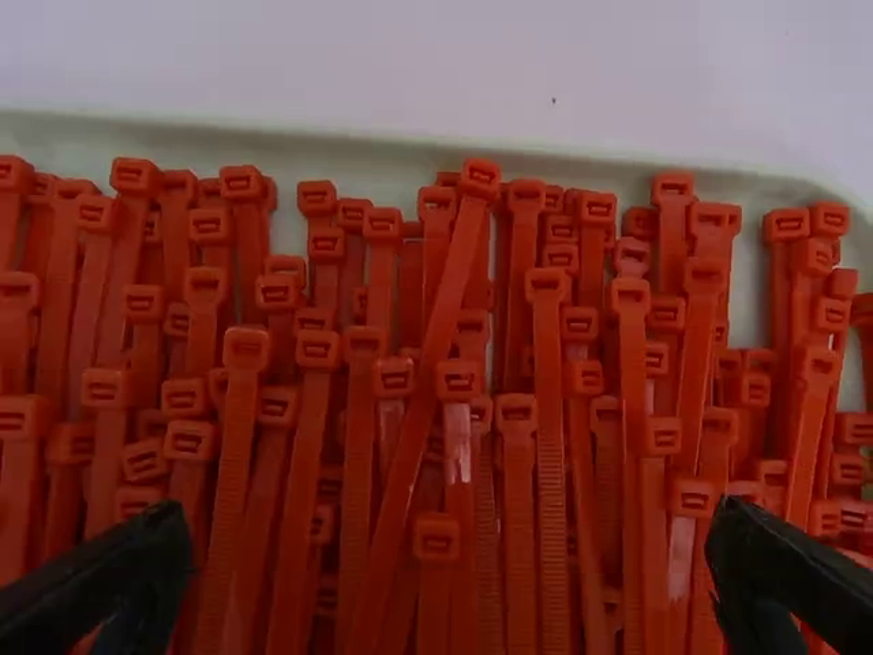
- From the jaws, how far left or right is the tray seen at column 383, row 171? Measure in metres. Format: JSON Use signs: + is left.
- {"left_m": 0.017}
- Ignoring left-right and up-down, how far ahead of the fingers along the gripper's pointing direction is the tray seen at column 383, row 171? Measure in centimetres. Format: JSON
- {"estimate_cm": 7.2}
